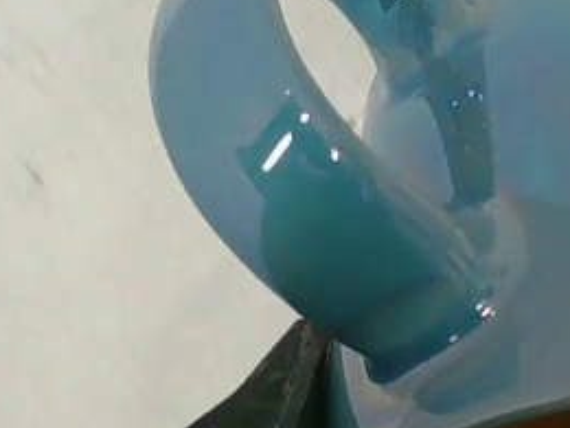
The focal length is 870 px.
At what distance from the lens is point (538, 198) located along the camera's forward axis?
0.10 m

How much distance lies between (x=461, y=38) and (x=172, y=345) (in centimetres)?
22.4

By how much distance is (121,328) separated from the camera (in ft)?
1.13

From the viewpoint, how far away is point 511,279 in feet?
0.30

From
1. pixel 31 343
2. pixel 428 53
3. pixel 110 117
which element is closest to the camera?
pixel 428 53

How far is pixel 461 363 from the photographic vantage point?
87 millimetres

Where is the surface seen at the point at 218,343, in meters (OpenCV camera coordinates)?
(-0.025, 0.049, 0.332)

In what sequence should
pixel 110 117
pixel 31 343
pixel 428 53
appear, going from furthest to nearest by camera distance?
pixel 31 343, pixel 110 117, pixel 428 53

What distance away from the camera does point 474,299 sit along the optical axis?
0.09 metres

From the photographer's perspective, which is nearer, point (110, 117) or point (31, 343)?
point (110, 117)

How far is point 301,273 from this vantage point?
3.45 inches

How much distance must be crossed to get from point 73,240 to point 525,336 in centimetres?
28.1

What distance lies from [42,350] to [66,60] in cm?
11.5

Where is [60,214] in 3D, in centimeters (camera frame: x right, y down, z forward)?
(-8.5, 0.0, 34.5)

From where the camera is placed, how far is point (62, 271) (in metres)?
0.35

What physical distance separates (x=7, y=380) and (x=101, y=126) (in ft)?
0.38

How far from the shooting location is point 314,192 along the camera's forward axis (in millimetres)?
84

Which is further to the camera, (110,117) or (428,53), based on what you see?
(110,117)

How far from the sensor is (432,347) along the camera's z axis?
0.09 m

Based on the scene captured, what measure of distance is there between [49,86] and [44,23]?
0.02m

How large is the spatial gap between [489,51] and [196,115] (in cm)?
6.3

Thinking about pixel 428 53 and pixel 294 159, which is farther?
pixel 428 53

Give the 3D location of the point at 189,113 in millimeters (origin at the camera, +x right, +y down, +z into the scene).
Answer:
(-9, -10, 90)
